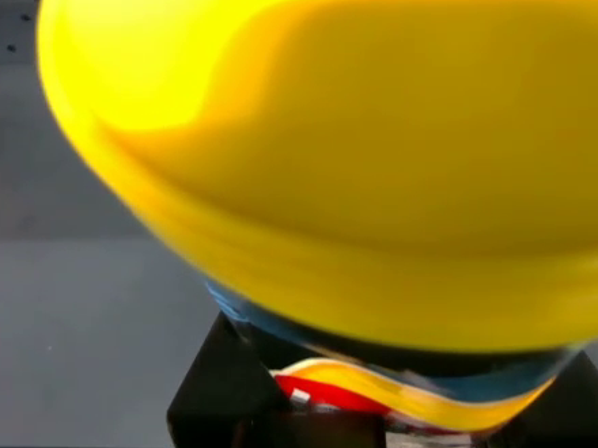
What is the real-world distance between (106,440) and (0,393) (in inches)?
2.46

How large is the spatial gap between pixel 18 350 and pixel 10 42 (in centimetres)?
23.2

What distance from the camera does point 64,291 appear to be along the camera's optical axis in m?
0.261

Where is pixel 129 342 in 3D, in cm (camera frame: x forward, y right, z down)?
(24.2, -8.8, 6.3)

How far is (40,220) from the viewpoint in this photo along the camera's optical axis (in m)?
0.287

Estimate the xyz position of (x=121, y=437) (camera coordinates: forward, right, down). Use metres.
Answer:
(0.217, -0.083, 0.101)

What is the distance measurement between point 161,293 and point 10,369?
0.080 meters

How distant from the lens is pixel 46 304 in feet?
0.843

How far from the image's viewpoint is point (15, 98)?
34.2 centimetres

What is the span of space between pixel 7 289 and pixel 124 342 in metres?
0.079

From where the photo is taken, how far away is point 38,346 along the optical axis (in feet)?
0.803

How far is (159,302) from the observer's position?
254mm

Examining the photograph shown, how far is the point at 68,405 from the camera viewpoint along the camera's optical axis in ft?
0.746

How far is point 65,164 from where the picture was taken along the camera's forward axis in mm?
308

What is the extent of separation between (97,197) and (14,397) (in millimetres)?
121

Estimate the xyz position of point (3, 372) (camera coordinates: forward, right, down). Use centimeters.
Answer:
(23.8, -14.9, 7.6)

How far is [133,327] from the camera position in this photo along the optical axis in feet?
0.810

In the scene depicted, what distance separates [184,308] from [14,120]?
7.89 inches
